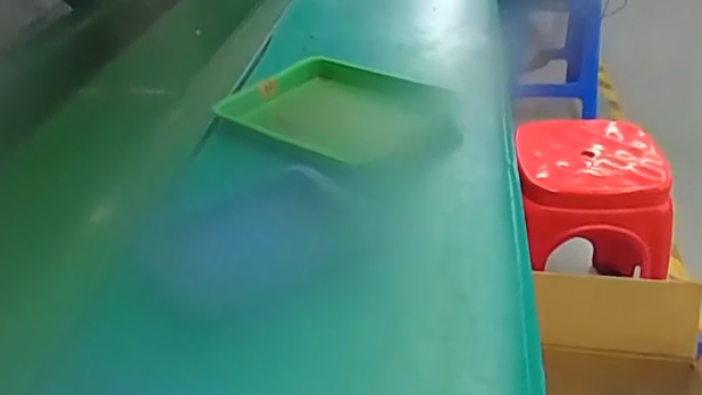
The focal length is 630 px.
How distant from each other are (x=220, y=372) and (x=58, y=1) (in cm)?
85.1

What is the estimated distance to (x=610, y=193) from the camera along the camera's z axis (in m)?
1.08

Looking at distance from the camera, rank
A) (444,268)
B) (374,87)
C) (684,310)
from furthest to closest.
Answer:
(684,310) > (374,87) > (444,268)

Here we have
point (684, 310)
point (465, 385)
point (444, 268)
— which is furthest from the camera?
point (684, 310)

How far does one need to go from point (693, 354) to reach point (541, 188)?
14.35 inches

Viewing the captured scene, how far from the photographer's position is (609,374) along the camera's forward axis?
1087mm

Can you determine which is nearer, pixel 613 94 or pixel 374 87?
pixel 374 87

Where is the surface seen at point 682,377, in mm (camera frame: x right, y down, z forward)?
(554, 301, 1059)

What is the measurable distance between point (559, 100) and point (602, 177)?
3.563ft

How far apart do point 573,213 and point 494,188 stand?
63.5 cm

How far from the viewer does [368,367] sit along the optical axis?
390 millimetres

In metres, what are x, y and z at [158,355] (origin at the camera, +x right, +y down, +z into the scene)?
(-0.118, 0.097, 0.386)

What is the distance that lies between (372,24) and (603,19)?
1808mm

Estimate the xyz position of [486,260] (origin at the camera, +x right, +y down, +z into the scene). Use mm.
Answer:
(100, 46, 464)

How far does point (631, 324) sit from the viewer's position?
105.5cm

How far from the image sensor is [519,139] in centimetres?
122.1

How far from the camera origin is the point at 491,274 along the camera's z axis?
45.2cm

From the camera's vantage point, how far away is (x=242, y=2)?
43.60 inches

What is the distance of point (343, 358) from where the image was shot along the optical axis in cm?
39.6

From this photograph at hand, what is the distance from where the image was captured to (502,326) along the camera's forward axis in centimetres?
41.1

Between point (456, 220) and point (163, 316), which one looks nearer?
point (163, 316)

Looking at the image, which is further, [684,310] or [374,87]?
[684,310]

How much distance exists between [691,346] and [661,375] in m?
0.07
